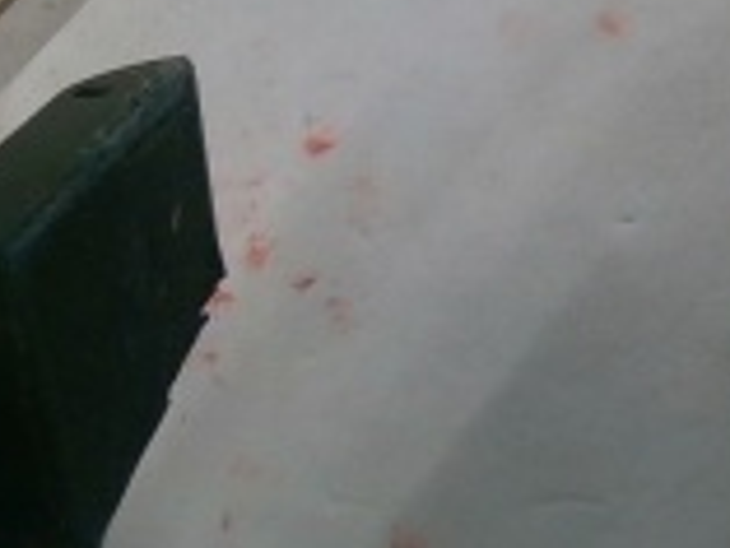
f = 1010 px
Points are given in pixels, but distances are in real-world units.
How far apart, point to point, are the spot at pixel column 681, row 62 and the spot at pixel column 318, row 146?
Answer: 5.4 centimetres
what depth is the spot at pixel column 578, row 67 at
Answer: 13.8 centimetres
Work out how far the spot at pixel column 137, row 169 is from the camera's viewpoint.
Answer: 9.3 centimetres
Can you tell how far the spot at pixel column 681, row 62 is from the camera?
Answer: 13.2 centimetres
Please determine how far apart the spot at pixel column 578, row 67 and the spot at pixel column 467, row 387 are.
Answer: 4.7 centimetres
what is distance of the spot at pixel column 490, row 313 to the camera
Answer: 13.2 centimetres
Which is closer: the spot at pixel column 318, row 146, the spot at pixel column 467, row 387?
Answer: the spot at pixel column 467, row 387
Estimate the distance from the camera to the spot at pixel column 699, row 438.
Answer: 11.6 centimetres
